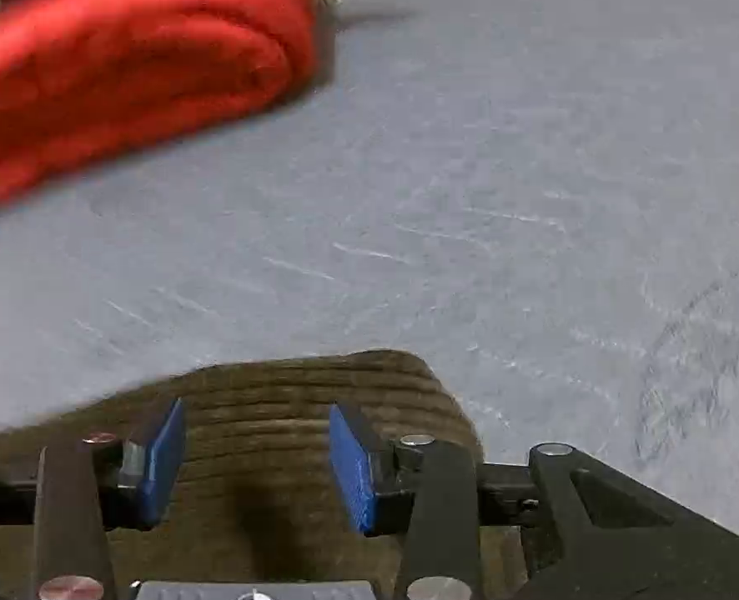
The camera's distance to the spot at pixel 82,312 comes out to 515 mm.
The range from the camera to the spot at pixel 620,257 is 348 mm.
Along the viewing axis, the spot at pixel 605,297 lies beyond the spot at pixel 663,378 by 54 mm.
